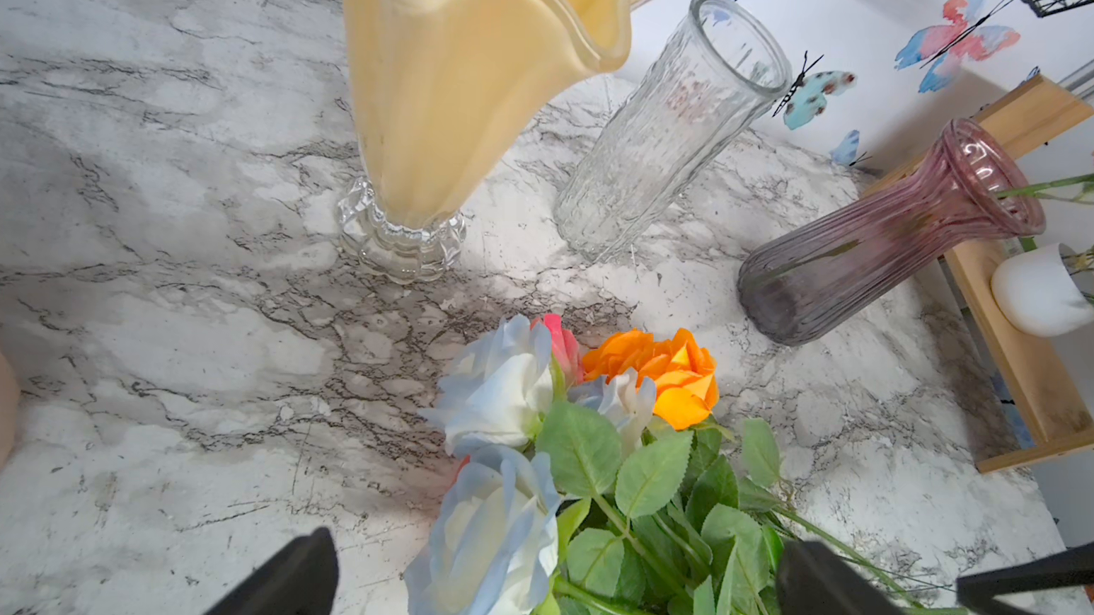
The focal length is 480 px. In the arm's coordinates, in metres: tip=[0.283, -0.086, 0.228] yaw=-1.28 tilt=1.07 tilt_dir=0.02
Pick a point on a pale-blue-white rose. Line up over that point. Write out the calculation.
Pale-blue-white rose: pixel (493, 549)
Spot straight below the gripper: (424, 576)
Error right in the image ≈ 0.019 m
Error up in the image ≈ 0.008 m
Image right, in the arm's axes = (cos(yaw), sin(yaw)) = (cos(-1.28), sin(-1.28)) = (0.287, -0.958)
Image up, in the arm's axes = (-sin(yaw), cos(yaw)) = (0.958, 0.287)
Move = error right × image right + error up × image up = 0.019 × (0.287, -0.958) + 0.008 × (0.958, 0.287) = (0.013, -0.016) m
Target = tip + move = (0.283, -0.086) + (0.013, -0.016) = (0.296, -0.102) m
Distance to move = √(0.013² + (-0.016)²) = 0.021 m
Already lined up (within 0.02 m)? 0.021 ≥ 0.02, so no
